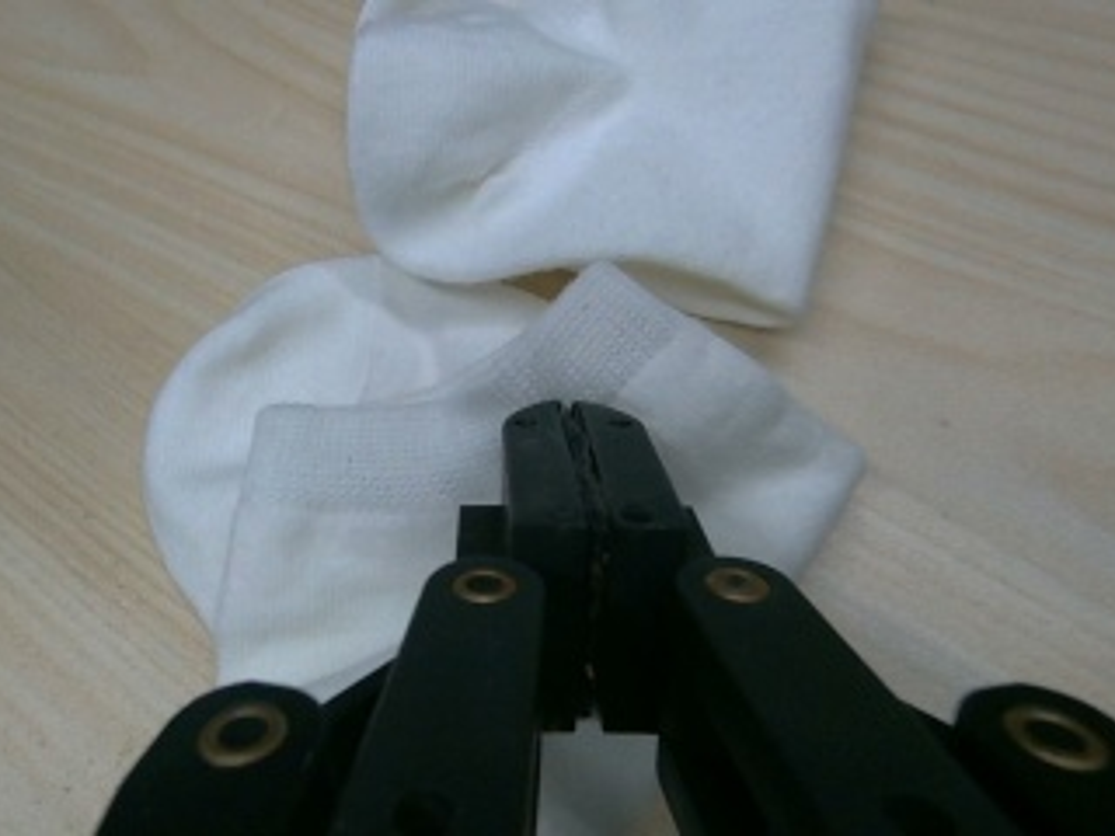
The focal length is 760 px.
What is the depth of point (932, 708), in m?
0.11
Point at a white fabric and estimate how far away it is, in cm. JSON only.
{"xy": [580, 130], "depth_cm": 13.3}
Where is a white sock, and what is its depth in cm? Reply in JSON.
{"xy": [350, 332], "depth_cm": 13.5}
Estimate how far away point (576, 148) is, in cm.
13.1
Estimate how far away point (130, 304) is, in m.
0.15
